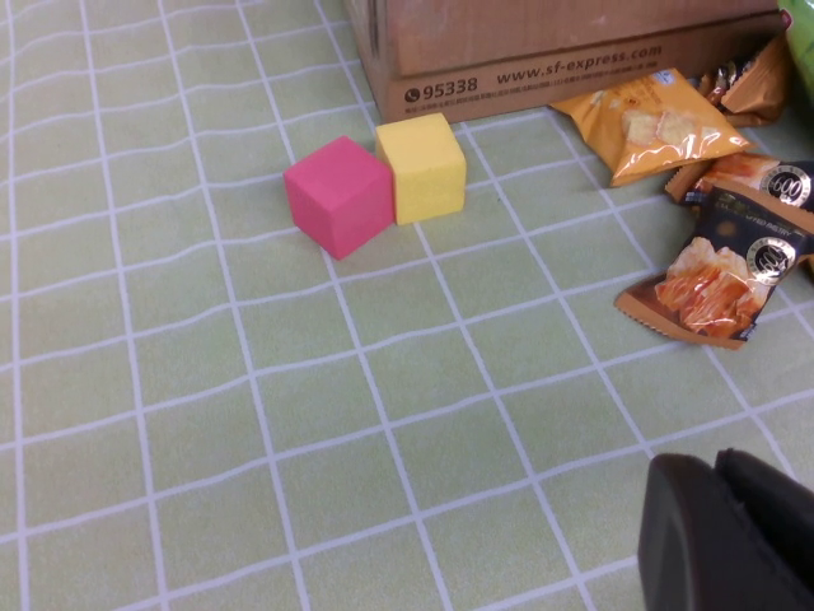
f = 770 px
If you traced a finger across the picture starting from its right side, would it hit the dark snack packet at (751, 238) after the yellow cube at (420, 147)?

no

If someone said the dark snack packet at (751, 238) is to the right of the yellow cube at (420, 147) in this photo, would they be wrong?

no

